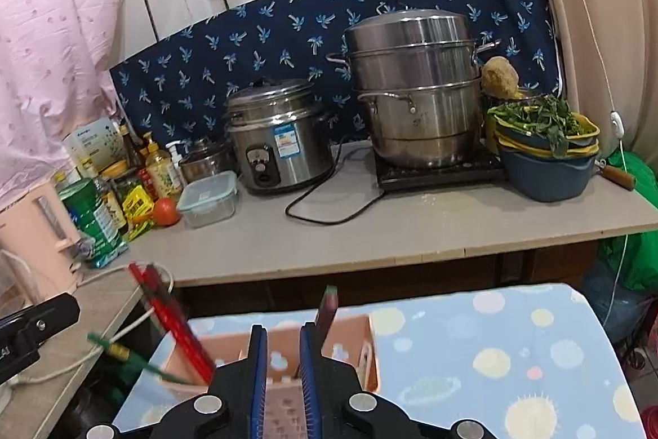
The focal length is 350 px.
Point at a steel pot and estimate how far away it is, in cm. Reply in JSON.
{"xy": [278, 129], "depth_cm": 76.0}
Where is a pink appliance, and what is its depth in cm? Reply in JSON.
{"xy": [33, 229], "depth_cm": 58.1}
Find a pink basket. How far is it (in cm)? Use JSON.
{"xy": [350, 343], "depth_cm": 30.1}
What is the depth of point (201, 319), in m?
0.591
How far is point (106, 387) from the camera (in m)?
0.631
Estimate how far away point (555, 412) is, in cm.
25.3
